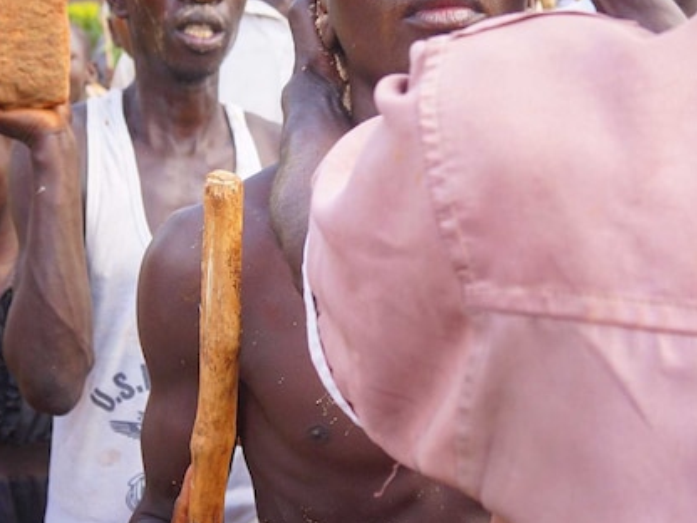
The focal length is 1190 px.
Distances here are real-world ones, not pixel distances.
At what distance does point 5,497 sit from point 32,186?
880mm

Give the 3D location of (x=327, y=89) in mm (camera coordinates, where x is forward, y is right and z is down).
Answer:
(2076, -37, -296)

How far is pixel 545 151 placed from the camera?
0.90 metres

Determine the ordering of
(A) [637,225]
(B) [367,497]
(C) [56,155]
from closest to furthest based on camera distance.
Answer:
(A) [637,225], (B) [367,497], (C) [56,155]

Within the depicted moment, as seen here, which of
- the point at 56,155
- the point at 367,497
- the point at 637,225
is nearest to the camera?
the point at 637,225

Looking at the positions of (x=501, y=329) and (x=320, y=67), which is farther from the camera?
(x=320, y=67)

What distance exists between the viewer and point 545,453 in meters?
0.96

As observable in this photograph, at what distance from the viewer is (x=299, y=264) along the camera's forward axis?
1.80 metres

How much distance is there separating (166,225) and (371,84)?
494mm

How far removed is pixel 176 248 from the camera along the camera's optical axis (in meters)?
2.23

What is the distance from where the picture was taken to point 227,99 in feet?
13.7

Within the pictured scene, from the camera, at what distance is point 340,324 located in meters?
1.09

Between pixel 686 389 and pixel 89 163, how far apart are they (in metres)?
2.40

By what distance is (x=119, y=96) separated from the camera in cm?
338

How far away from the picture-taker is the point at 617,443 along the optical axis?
91cm

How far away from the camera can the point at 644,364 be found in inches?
35.7

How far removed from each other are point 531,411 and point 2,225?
9.31 ft

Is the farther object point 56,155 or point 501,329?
point 56,155

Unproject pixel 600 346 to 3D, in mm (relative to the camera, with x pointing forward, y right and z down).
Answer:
(912, 188, 64)

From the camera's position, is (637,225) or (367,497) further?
(367,497)

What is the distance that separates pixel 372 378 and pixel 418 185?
0.66 ft

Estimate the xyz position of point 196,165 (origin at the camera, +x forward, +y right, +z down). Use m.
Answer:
(3.23, -0.41, -0.26)

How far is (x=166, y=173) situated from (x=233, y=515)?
947mm
